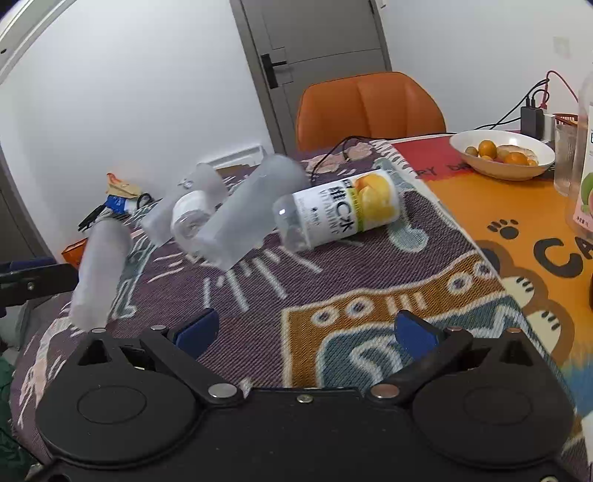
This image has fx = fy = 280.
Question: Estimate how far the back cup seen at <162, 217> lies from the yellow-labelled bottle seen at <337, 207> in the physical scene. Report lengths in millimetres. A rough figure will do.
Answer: 287 millimeters

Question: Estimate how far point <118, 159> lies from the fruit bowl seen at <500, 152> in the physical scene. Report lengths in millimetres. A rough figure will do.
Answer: 2159 millimeters

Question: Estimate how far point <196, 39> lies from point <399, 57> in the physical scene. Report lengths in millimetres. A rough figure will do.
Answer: 1234 millimeters

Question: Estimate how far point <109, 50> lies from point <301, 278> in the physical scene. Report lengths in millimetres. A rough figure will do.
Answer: 2094 millimeters

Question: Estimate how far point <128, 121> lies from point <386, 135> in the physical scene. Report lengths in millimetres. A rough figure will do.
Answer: 1707 millimeters

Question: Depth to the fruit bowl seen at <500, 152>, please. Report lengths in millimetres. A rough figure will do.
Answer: 360 millimeters

